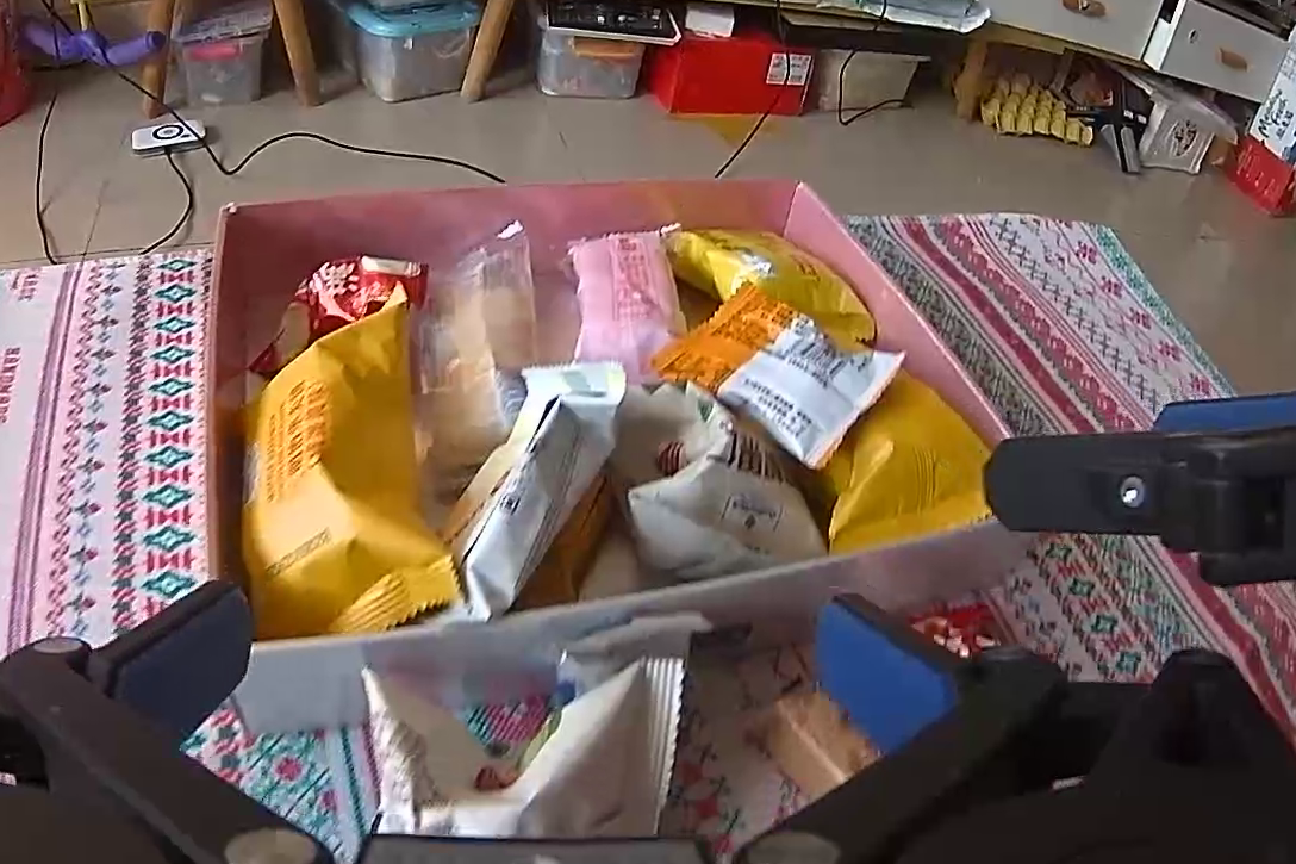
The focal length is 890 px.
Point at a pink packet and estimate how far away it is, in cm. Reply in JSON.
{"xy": [624, 293], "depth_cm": 32.1}
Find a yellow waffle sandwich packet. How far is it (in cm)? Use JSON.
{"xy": [340, 546], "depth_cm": 21.3}
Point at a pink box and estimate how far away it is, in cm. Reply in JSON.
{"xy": [294, 687], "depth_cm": 20.6}
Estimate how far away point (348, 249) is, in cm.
34.8
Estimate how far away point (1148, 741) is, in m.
0.066
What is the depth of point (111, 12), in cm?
102.6
